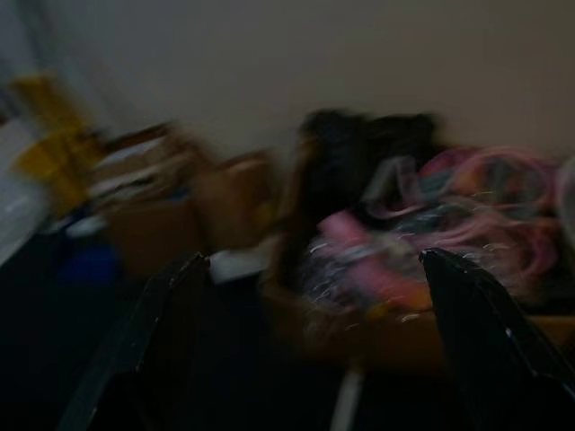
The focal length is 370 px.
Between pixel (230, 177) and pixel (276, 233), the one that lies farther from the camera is pixel (230, 177).
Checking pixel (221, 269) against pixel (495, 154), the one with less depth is pixel (495, 154).
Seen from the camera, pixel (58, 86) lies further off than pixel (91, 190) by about 14.2cm.
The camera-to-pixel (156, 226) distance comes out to 91.9cm.
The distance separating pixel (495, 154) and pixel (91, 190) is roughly 89.4cm.
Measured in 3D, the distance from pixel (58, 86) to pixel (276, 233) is 83.8cm.
